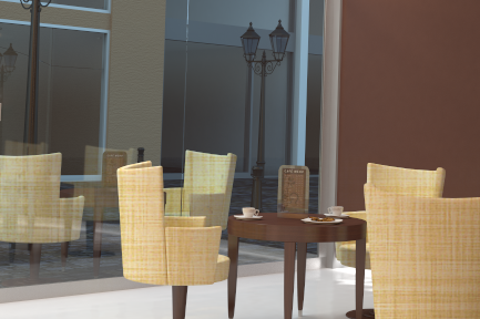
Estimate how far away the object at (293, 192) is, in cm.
622.7
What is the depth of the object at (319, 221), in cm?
599.5
